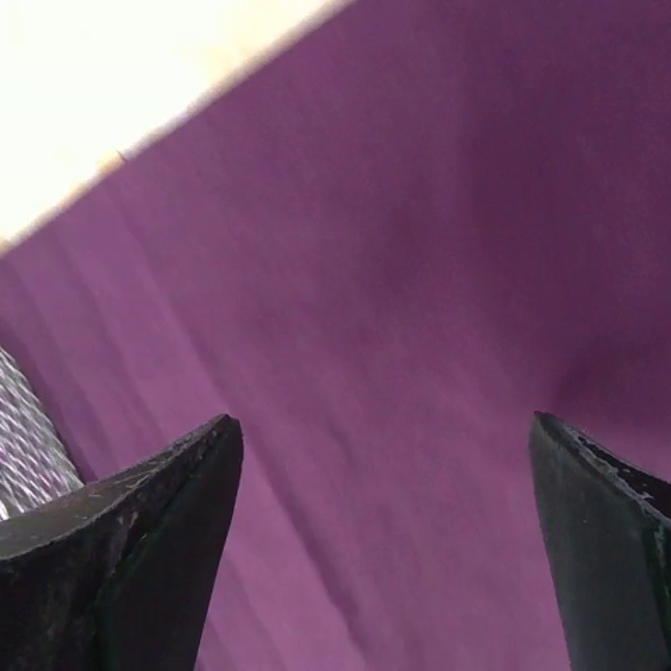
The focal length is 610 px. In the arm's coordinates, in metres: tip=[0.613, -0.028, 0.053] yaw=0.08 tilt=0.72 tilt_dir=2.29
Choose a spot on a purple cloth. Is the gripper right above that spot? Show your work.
Purple cloth: at (615, 213)
Spot straight below the gripper: (423, 390)
Gap right in the image ≈ 0.046 m
Gap up in the image ≈ 0.051 m
Image right, in the arm's axes = (cos(yaw), sin(yaw)) = (cos(0.08), sin(0.08)) = (0.997, 0.080)
Image up, in the arm's axes = (-sin(yaw), cos(yaw)) = (-0.080, 0.997)
Move = gap right × image right + gap up × image up = 0.046 × (0.997, 0.080) + 0.051 × (-0.080, 0.997) = (0.042, 0.055) m
New position = tip + move = (0.613, -0.028) + (0.042, 0.055) = (0.655, 0.027) m
Length of the move = √(0.042² + 0.055²) = 0.069 m
Lined up (within 0.02 m)? 0.069 ≥ 0.02, so no
